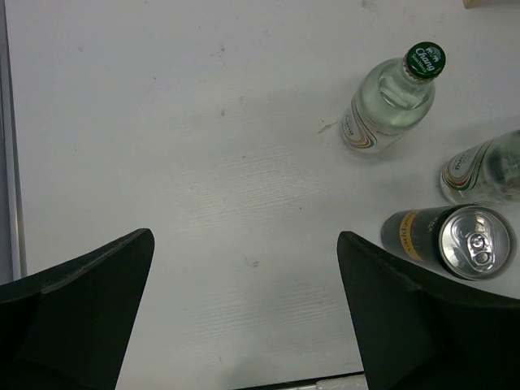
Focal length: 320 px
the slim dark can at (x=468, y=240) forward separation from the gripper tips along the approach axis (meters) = 0.039
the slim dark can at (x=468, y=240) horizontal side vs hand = right
